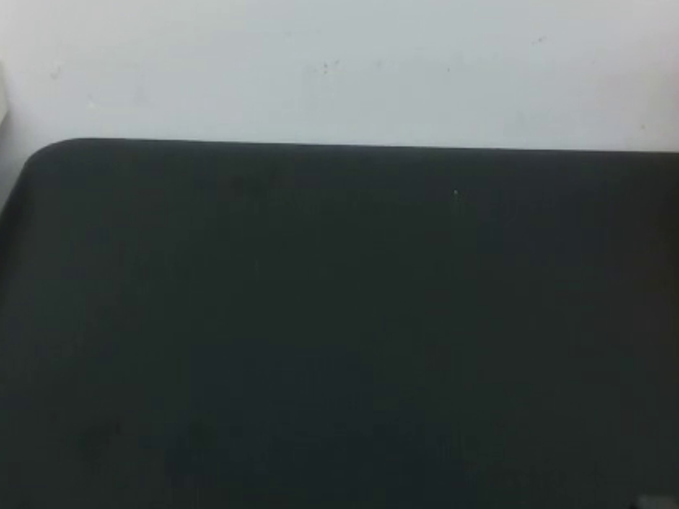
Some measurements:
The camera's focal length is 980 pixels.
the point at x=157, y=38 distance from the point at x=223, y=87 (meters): 0.05
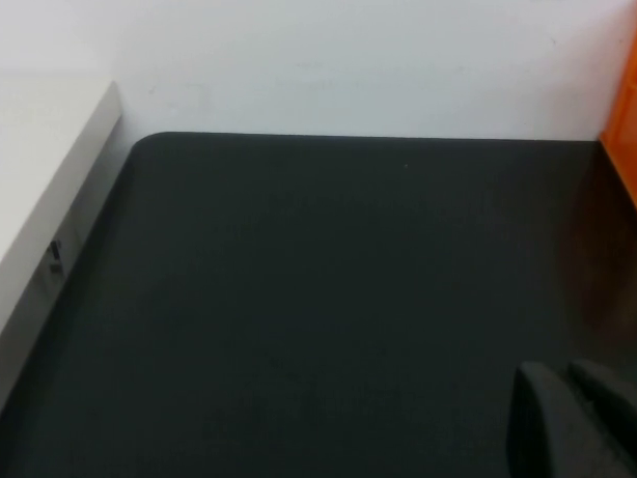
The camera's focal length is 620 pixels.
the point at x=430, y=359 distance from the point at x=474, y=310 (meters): 0.05
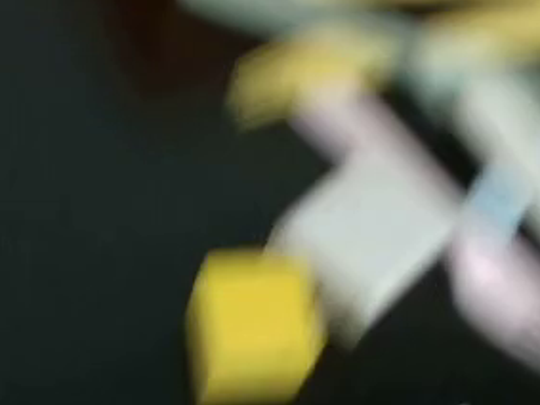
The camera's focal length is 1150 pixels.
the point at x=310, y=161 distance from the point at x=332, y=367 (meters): 0.09
